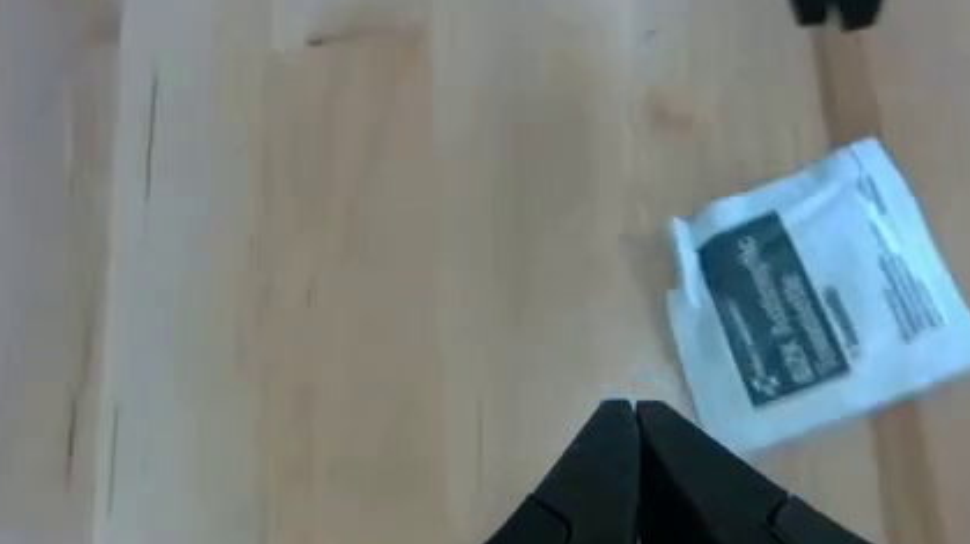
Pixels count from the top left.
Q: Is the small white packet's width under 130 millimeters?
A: Yes.
